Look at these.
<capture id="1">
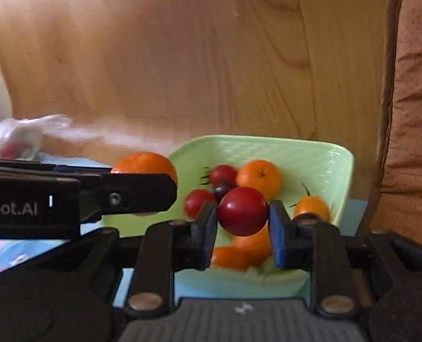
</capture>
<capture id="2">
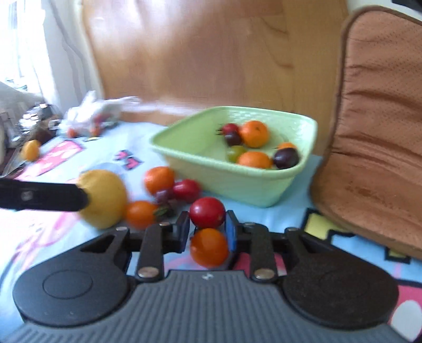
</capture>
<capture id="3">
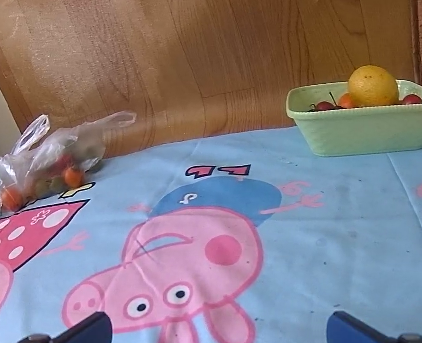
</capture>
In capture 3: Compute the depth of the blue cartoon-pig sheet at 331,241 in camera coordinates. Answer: approximately 22 cm
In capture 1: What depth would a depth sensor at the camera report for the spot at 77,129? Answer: approximately 49 cm
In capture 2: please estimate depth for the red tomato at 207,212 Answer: approximately 14 cm
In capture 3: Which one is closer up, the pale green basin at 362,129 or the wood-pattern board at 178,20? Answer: the pale green basin
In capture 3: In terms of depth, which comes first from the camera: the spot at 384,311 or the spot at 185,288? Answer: the spot at 384,311
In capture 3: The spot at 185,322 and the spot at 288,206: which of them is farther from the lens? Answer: the spot at 288,206
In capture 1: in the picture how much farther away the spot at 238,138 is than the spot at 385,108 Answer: approximately 7 cm
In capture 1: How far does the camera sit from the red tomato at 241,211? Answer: approximately 13 cm
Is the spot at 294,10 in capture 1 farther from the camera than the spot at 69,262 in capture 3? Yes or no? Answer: no
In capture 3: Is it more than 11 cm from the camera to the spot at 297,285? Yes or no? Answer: yes
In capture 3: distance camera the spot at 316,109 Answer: approximately 43 cm
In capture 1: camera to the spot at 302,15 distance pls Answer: approximately 24 cm
